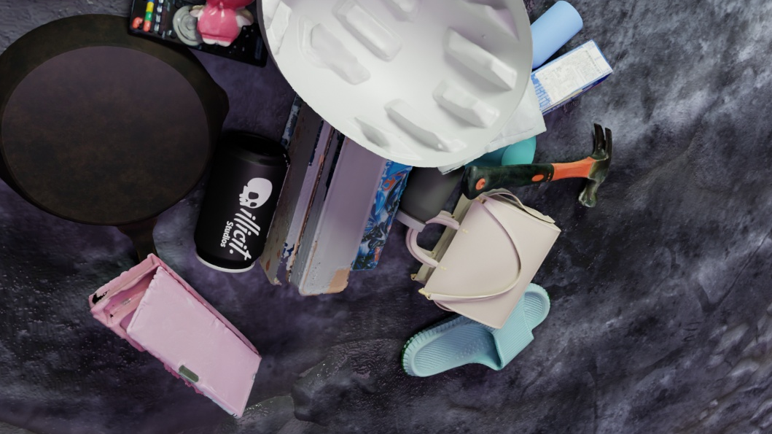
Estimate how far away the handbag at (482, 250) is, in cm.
95.8
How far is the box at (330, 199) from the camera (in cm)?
77.0
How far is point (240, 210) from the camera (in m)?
0.722
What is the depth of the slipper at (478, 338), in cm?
106.4
